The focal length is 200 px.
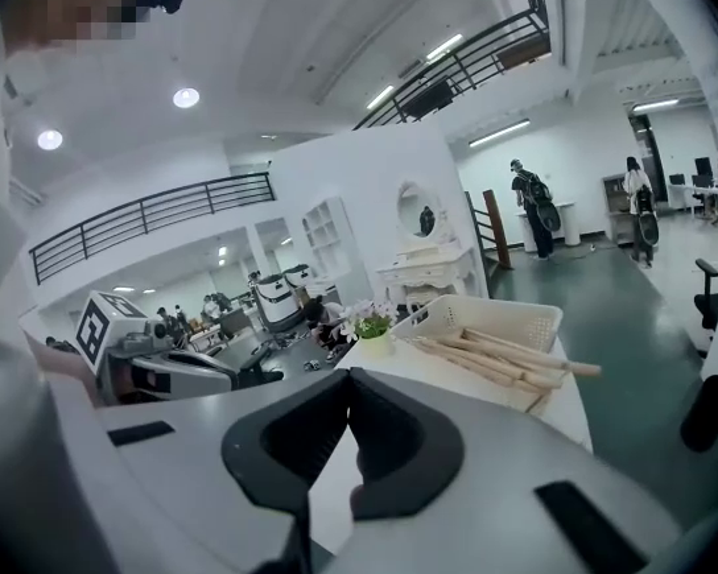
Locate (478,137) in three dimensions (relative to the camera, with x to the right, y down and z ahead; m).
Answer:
(2.321, -2.804, 2.876)

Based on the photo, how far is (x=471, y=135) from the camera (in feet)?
9.62

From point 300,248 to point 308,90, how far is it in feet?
17.51

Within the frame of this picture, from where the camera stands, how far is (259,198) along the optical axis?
4.34 metres

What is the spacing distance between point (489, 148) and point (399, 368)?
14.475 feet

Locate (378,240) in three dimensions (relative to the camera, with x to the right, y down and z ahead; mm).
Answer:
(266, -636, 2675)

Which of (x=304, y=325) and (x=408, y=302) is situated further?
(x=304, y=325)

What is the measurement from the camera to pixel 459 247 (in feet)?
6.10

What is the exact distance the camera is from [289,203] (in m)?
4.06

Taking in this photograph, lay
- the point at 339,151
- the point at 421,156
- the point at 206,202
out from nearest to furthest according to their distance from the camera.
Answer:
the point at 421,156
the point at 339,151
the point at 206,202

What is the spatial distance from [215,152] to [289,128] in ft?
7.44

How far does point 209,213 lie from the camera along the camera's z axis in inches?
141.52

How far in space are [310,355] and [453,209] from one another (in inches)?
93.32

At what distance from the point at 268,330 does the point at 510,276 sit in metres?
4.40

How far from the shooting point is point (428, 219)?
2050mm

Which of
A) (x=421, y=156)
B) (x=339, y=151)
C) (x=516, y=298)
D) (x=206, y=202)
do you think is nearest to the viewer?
(x=421, y=156)

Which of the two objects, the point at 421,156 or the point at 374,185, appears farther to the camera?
the point at 374,185

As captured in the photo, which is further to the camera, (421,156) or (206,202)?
(206,202)

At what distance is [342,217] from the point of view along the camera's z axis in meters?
2.89

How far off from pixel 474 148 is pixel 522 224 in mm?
1762

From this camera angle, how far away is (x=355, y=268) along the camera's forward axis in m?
3.02

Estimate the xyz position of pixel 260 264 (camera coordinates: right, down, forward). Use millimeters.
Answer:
(-2351, -517, 4410)

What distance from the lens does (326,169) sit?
2.83 metres
